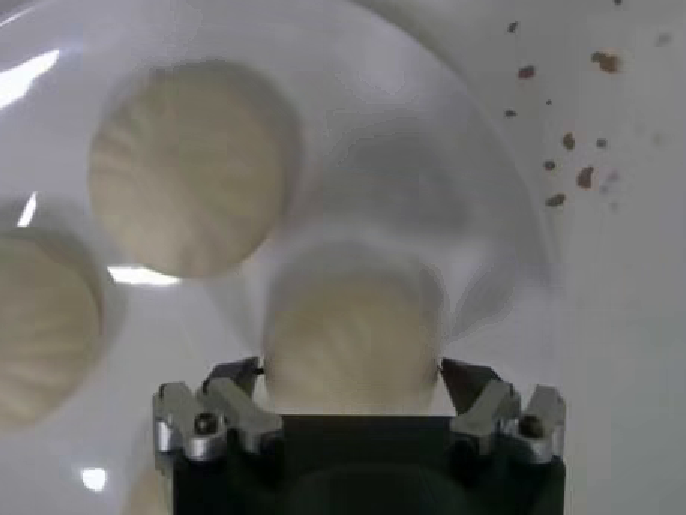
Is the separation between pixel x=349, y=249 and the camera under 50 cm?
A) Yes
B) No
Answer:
A
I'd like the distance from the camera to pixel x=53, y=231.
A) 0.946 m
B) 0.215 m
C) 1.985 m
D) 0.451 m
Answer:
B
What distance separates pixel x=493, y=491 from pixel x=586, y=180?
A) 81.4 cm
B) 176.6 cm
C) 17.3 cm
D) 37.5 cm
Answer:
C
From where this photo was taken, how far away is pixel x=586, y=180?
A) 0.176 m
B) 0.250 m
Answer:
B
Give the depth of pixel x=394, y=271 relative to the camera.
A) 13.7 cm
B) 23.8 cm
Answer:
B
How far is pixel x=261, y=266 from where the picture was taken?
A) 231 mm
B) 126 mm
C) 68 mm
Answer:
A
